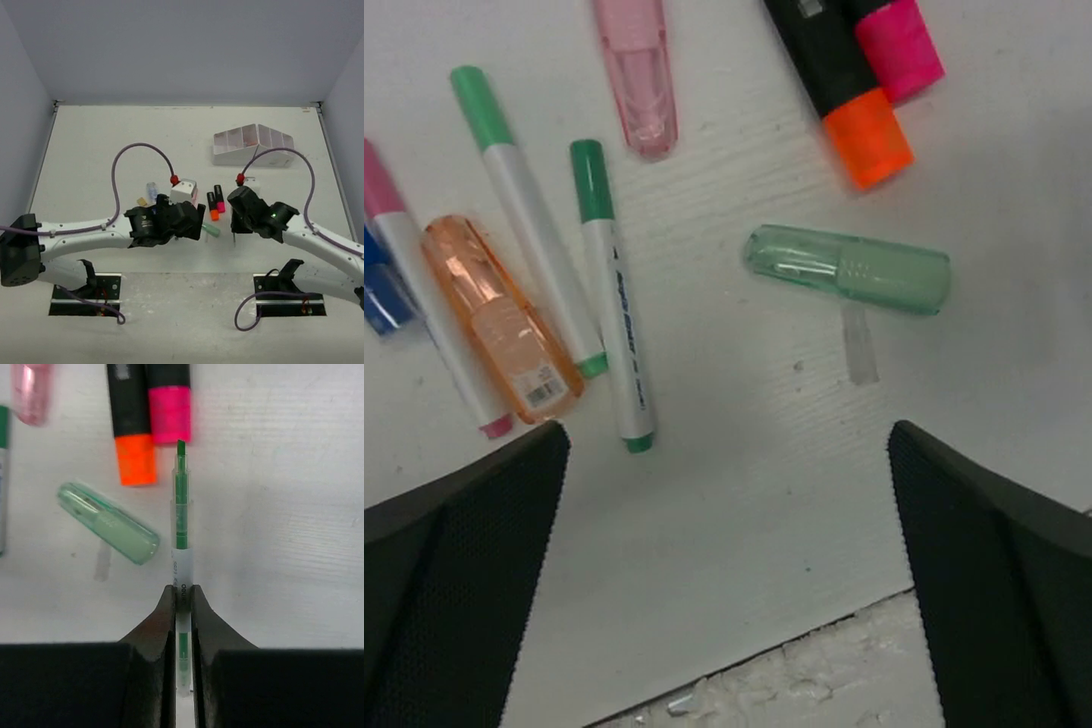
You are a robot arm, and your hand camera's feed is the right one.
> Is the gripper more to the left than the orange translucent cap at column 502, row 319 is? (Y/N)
N
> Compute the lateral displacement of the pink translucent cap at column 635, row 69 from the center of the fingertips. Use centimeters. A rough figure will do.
left: 3 centimeters
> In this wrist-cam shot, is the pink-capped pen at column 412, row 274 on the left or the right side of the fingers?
left
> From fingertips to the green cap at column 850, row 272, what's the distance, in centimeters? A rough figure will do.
12 centimeters
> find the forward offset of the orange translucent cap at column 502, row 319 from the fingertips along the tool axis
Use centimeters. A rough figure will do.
8 centimeters
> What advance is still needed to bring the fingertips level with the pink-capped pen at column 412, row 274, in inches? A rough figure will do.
4 inches
